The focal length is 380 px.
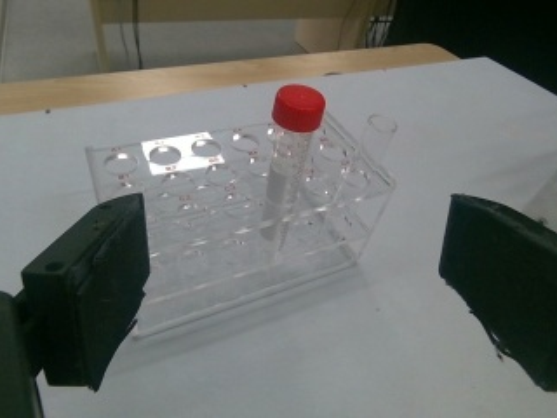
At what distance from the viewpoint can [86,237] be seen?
72 millimetres

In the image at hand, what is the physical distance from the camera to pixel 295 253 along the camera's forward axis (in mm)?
230

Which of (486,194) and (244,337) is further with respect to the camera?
(486,194)

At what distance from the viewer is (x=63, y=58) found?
1786 mm

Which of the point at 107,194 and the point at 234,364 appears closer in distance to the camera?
the point at 107,194

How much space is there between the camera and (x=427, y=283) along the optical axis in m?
0.26

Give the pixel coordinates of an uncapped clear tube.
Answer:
(378, 141)

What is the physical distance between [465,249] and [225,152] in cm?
14.8

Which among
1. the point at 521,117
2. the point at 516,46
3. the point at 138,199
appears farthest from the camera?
the point at 516,46

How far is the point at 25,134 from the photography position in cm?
30.7

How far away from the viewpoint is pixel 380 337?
0.23 metres

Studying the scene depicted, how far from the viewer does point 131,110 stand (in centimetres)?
35.3

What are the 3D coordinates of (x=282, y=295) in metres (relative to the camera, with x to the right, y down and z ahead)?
(0.002, 0.054, 0.237)

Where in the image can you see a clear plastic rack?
(185, 216)

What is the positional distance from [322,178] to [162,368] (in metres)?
0.13

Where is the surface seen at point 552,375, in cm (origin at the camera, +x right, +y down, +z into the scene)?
(5.0, 3.1, 7.2)

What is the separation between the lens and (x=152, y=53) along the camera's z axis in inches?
76.64

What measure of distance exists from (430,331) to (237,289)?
0.395ft

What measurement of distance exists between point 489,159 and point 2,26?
8.178ft
